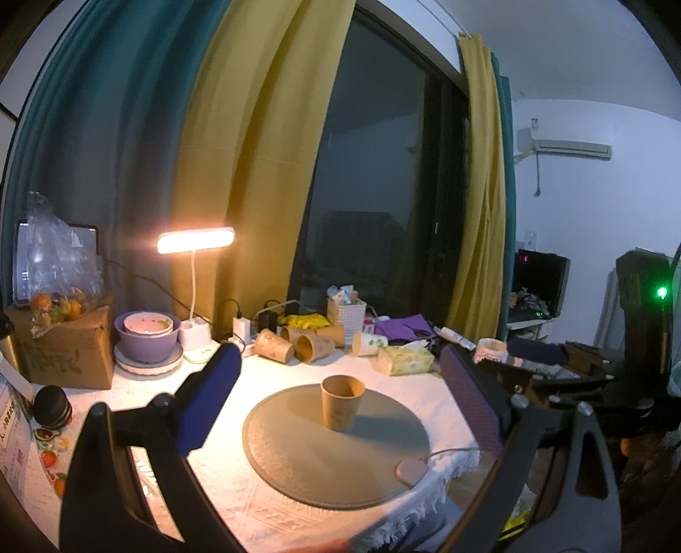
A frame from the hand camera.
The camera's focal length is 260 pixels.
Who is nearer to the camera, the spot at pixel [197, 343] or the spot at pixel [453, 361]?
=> The spot at pixel [453, 361] is nearer the lens.
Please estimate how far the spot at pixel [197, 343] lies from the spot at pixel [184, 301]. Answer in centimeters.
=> Looks like 10.6 centimeters.
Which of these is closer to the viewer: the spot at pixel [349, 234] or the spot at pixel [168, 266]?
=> The spot at pixel [168, 266], I think.
